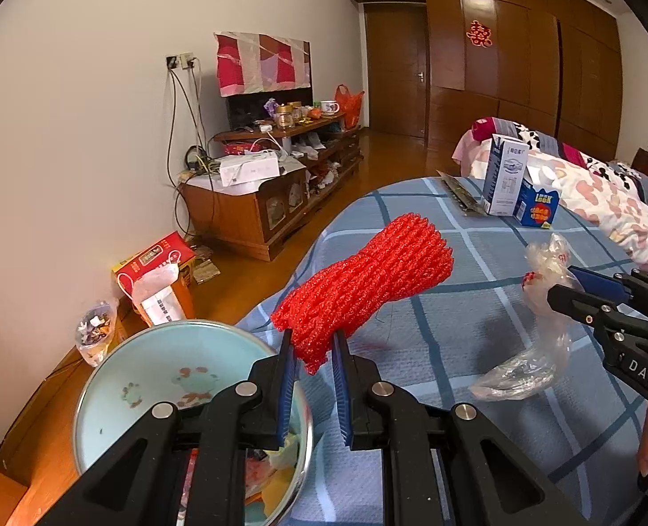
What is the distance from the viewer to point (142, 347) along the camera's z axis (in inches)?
9.03

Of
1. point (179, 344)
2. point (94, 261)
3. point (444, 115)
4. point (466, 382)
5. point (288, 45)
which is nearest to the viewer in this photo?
point (466, 382)

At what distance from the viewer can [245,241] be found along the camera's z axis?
1280 mm

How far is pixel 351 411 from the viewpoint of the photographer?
7.0 cm

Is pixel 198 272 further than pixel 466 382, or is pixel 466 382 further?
pixel 198 272

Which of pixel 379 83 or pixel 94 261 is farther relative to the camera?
pixel 379 83

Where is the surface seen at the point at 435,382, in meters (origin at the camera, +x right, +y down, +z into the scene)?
(0.082, 0.086, 0.175)

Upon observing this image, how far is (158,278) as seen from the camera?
87.0cm

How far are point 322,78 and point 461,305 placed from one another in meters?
2.810

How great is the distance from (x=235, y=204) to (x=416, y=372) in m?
1.127

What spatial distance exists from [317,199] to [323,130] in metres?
0.577

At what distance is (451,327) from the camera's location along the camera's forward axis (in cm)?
21.9

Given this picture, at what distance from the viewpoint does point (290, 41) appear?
138.2 cm

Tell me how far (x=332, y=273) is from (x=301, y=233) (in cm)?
139.4

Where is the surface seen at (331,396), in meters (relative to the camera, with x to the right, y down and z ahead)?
(0.006, 0.100, 0.189)

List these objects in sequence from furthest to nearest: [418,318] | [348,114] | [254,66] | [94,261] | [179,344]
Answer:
[348,114], [254,66], [94,261], [179,344], [418,318]

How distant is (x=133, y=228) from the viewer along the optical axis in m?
1.032

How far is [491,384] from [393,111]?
4164 millimetres

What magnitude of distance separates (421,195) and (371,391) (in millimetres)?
409

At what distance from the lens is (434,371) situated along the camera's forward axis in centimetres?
18.4

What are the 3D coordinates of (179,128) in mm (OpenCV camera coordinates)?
(-717, -684, 1118)

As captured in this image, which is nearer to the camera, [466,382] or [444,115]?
[466,382]

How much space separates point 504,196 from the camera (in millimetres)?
367
